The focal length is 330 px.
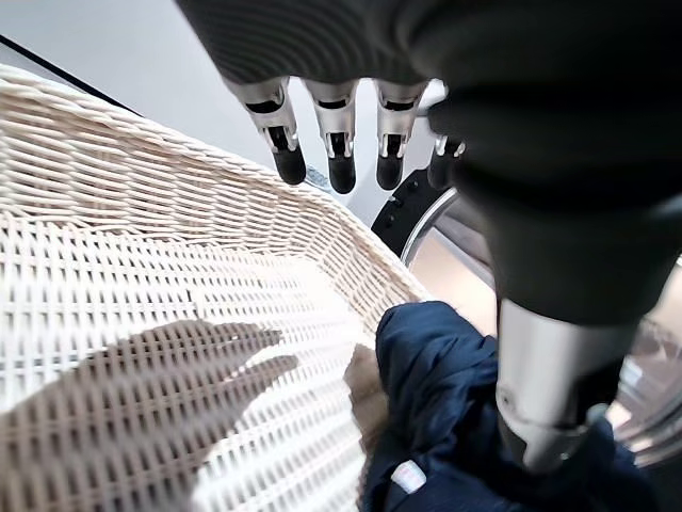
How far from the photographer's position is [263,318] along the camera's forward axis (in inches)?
8.98

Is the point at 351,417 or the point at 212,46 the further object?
the point at 351,417

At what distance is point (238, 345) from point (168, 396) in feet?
0.167

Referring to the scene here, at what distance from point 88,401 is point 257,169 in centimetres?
20.4

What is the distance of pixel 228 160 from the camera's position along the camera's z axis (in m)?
0.258

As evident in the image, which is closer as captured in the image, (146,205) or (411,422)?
(411,422)

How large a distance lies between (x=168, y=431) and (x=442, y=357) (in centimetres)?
13.5

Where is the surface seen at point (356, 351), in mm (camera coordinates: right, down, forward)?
(6, 61, 264)

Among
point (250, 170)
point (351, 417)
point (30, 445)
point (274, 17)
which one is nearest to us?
point (274, 17)

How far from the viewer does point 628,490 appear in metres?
0.136

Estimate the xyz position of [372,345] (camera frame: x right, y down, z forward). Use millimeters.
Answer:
(20, 60, 284)

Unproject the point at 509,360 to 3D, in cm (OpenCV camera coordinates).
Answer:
(3.7, 2.0, 7.7)

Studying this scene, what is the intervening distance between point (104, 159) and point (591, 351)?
0.252 metres

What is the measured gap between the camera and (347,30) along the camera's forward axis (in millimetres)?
64

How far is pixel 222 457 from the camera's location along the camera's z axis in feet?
0.473

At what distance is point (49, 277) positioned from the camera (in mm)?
158

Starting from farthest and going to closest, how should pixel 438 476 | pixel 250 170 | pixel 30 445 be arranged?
pixel 250 170 → pixel 438 476 → pixel 30 445

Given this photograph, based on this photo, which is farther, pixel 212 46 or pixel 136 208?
pixel 136 208

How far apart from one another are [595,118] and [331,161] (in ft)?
0.422

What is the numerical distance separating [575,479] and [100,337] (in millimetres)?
211

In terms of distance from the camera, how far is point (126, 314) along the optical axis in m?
0.170

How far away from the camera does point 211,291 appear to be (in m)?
0.215

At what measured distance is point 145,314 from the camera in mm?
176
